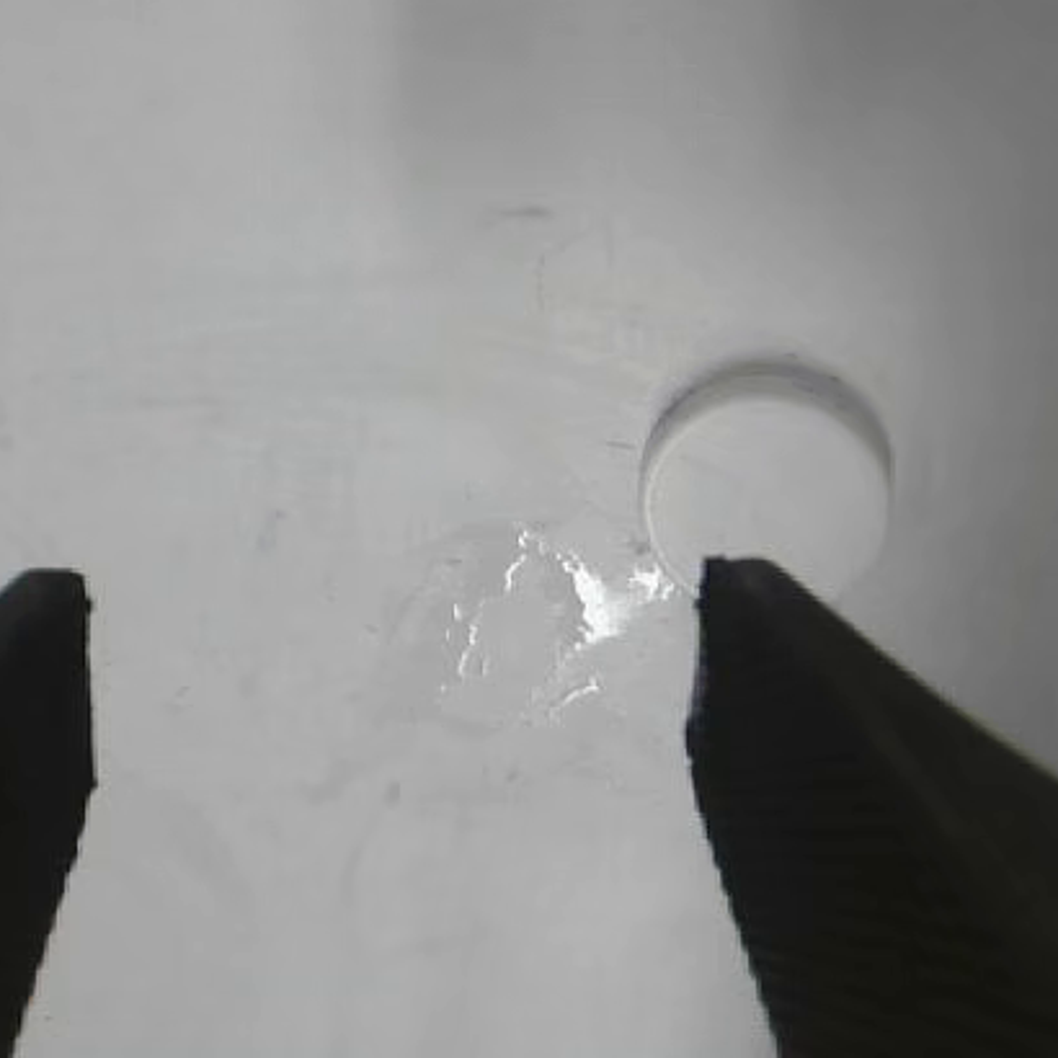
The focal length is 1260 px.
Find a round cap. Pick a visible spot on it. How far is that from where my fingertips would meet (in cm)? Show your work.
Where the fingertips would meet: pixel (393, 656), depth ≈ 12.1 cm
Round cap: pixel (767, 468), depth ≈ 21.1 cm
Forward = object depth − fingertip depth = 21.1 − 12.1 = 9.0 cm
Right of the fingertips ≈ 6.1 cm
Down from the fingertips ≈ -1.3 cm
Total distance = √(forward² + right² + down²) = √(9.0² + 6.1² + (-1.3)²) = 10.9 cm
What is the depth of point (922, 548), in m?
0.210
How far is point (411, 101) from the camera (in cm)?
21.0
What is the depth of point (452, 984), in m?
0.263
